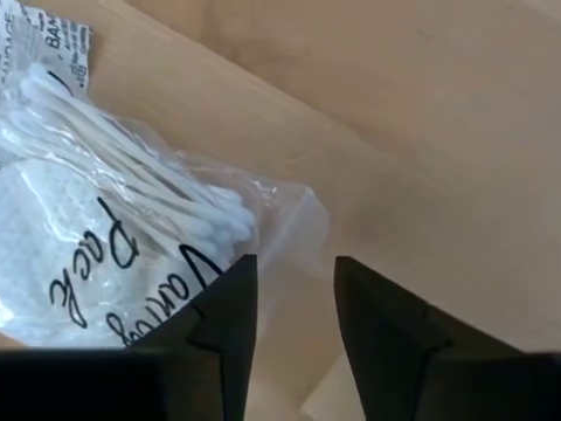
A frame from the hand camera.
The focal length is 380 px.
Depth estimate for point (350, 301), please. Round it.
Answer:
9 centimeters
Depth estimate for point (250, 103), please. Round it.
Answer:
11 centimeters
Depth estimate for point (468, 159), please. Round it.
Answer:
11 centimeters
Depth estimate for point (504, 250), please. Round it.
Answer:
11 centimeters
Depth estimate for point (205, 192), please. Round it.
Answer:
12 centimeters
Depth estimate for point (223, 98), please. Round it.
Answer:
11 centimeters
